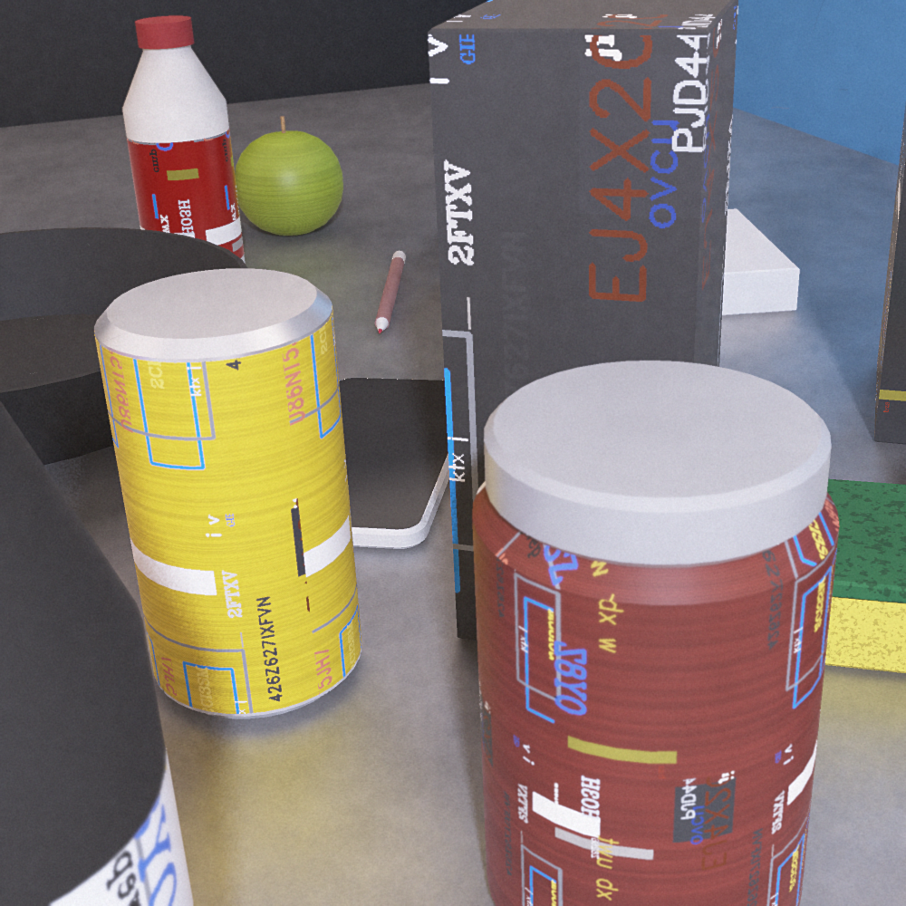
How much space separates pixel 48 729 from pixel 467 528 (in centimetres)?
24.6

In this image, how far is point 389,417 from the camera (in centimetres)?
56.1

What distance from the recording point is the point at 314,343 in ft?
1.149

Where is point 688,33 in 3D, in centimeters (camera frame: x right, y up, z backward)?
(5.8, 10.3, -31.8)

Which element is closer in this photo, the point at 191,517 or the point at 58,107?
the point at 191,517

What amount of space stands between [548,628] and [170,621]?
0.159m

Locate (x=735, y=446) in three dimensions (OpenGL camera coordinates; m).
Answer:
(0.056, 0.001, -0.255)

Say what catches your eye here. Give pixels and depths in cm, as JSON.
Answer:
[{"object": "bottle", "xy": [180, 139], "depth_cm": 70.3}, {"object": "can", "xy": [235, 486], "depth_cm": 35.0}]

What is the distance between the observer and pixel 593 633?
0.813 feet

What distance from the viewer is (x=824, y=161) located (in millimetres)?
959

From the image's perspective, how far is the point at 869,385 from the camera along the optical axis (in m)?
0.590

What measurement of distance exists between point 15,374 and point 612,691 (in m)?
0.463

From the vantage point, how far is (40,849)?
165mm

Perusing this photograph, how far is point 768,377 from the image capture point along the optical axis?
0.603m

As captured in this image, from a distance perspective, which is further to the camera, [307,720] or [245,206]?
[245,206]

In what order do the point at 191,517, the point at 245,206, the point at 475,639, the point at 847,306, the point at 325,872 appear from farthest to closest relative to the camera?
the point at 245,206 → the point at 847,306 → the point at 475,639 → the point at 191,517 → the point at 325,872

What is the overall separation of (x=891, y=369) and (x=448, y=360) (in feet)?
0.752

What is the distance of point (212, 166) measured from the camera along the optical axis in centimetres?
71.7
